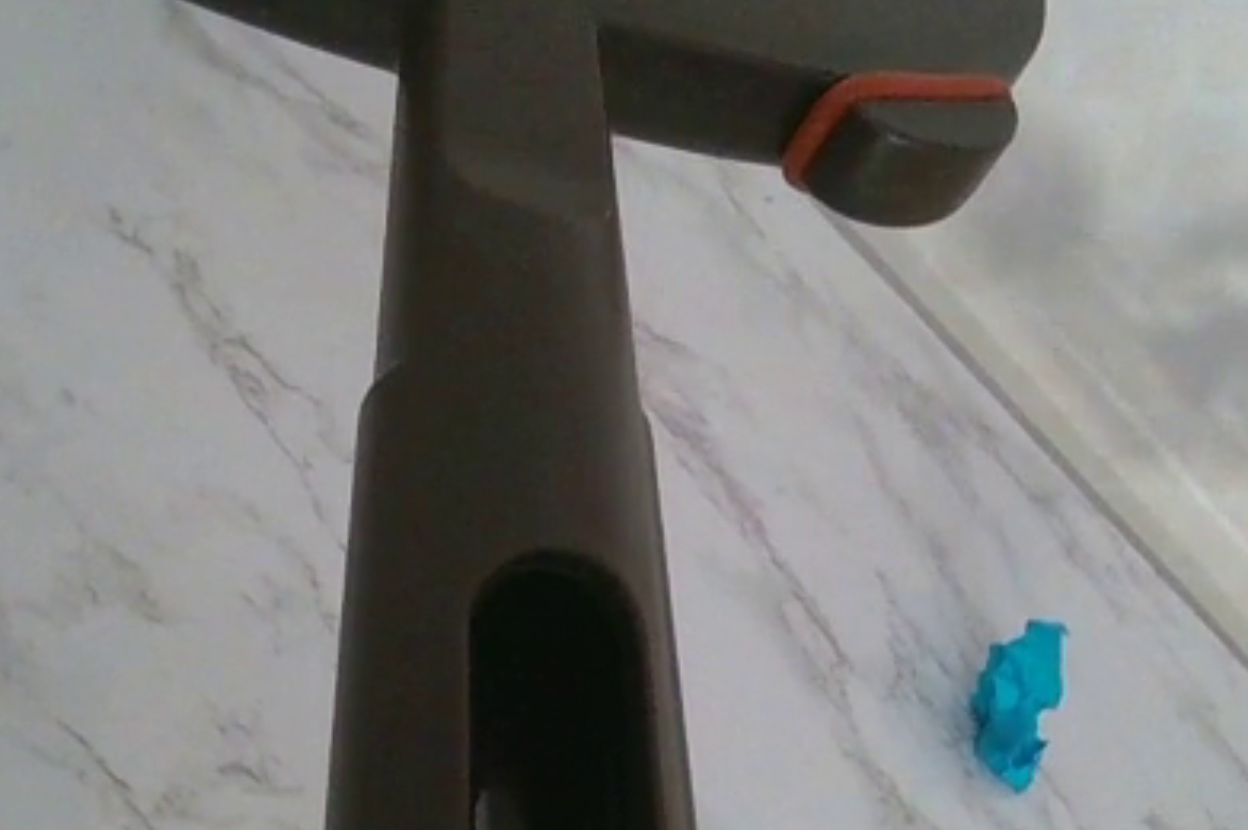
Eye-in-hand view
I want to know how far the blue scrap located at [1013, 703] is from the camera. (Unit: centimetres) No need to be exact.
43 centimetres
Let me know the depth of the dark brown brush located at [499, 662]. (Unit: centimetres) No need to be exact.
9 centimetres
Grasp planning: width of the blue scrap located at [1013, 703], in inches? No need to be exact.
1 inch
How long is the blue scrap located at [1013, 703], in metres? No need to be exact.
0.06 metres
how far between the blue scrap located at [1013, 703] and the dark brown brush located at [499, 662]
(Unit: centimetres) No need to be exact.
39 centimetres
